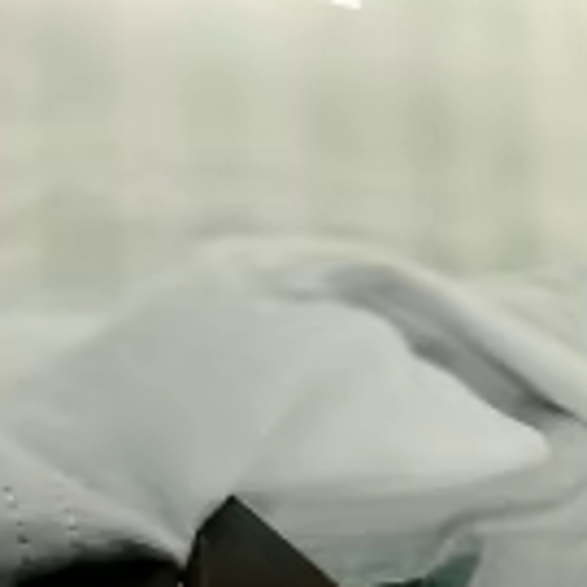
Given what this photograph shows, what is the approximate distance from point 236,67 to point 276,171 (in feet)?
0.187

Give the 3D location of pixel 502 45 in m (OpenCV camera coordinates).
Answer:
(0.131, -0.156, 0.685)

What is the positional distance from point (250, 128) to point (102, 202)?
0.100 m

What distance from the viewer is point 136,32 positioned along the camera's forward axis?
0.506 meters

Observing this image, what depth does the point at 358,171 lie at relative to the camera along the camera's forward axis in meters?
0.593

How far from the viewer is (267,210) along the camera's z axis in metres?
0.548

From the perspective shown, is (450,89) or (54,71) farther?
(450,89)

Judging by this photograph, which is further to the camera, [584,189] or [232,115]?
[584,189]

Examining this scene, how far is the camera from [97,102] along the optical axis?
48.9 cm

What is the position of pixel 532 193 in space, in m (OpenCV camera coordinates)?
(0.151, -0.063, 0.686)

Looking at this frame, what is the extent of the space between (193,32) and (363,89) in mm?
116

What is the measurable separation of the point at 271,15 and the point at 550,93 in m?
0.232

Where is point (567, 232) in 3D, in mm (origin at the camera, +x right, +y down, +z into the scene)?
(177, -39, 703)

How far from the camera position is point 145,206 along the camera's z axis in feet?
1.643

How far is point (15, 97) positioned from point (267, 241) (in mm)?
148

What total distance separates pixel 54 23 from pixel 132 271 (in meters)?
0.119

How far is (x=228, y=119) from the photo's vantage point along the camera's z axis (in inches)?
21.15

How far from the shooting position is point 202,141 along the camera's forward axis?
1.724ft

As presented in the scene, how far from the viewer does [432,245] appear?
62.1 cm

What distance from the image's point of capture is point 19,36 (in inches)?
18.29
